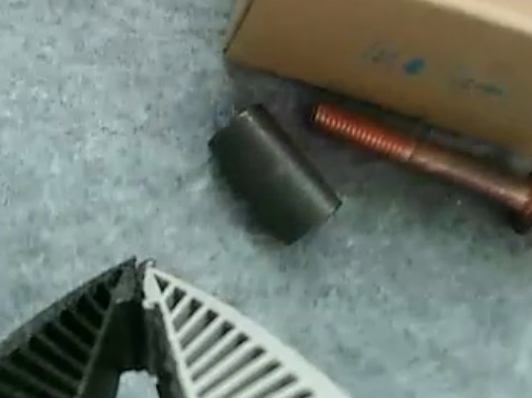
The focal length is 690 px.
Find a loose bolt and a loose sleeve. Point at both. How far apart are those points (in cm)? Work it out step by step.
Loose bolt: pixel (442, 161), depth ≈ 18.9 cm
Loose sleeve: pixel (273, 175), depth ≈ 17.2 cm
Gap across the image ≈ 4.8 cm
Depth gap = 18.9 − 17.2 = 1.7 cm
Straight-line distance = √(gap across the image² + depth gap²) = √(4.8² + 1.7²) = 5.1 cm
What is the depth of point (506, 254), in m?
0.191
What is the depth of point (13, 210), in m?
0.172
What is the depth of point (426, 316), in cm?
18.1
